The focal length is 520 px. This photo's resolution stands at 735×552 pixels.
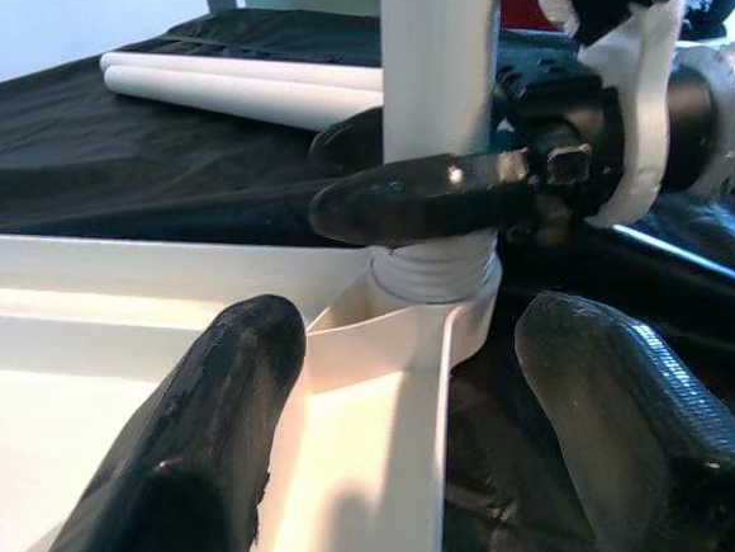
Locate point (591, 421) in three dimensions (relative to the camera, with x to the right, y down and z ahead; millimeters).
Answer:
(35, 23, 78)

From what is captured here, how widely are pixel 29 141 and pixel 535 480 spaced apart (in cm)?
50.8

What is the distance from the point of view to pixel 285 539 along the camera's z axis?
165mm

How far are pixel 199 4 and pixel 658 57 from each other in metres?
0.84

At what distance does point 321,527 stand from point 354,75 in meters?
0.34

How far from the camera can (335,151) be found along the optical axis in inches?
9.11

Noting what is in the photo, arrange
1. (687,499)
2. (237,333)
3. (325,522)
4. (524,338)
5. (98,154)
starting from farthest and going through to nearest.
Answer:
1. (98,154)
2. (325,522)
3. (524,338)
4. (237,333)
5. (687,499)

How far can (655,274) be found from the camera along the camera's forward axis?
220 millimetres

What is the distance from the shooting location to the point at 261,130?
437 millimetres

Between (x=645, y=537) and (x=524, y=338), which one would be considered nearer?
(x=645, y=537)

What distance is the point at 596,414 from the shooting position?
77 mm

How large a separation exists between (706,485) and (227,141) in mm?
425

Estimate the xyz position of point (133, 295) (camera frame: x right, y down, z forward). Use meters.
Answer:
(-0.122, 0.010, 0.267)

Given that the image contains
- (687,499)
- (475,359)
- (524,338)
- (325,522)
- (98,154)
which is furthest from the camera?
(98,154)

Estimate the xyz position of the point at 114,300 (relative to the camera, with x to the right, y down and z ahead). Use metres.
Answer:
(-0.133, 0.013, 0.268)

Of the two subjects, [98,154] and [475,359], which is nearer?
[475,359]

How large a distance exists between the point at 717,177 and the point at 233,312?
7.65 inches

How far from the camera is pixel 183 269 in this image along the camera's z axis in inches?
10.01

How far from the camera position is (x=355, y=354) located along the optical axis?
0.20m

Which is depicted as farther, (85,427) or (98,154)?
(98,154)

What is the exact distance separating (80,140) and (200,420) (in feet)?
1.59

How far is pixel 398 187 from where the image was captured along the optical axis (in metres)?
0.17

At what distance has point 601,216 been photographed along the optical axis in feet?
0.62
